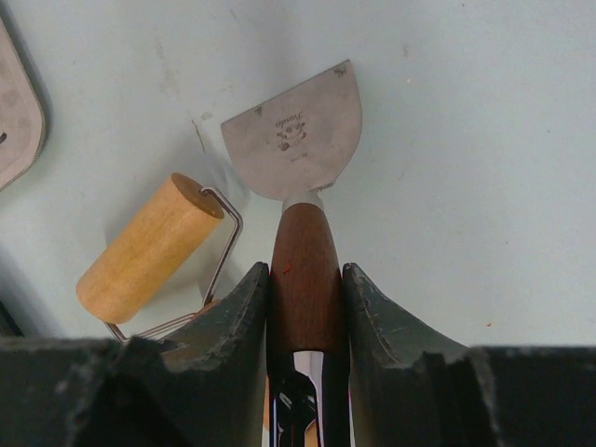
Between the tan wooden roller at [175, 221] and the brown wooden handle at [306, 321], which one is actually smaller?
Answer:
the brown wooden handle
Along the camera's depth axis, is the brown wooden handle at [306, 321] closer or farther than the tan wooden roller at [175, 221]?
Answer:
closer
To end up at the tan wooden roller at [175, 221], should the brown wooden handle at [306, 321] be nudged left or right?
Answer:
left
